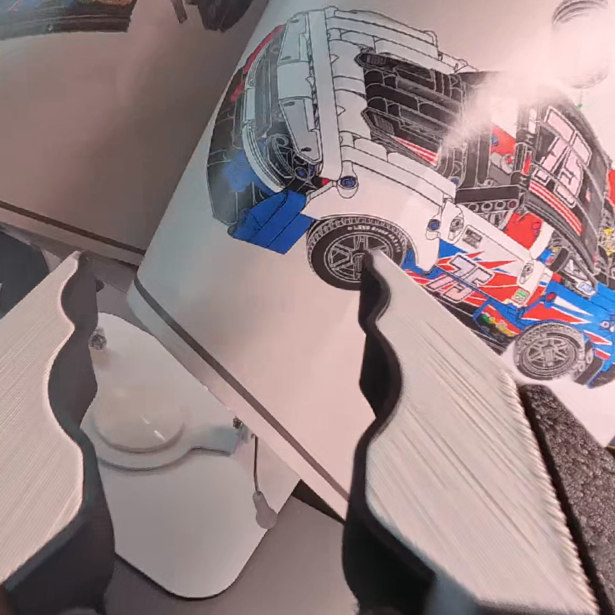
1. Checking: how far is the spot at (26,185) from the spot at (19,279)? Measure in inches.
roughly 10.4 inches
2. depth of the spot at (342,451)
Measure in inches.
roughly 7.4 inches
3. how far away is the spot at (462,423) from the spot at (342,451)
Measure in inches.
roughly 4.2 inches
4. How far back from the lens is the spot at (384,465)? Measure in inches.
roughly 3.1 inches
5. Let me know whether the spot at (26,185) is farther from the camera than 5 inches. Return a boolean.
true
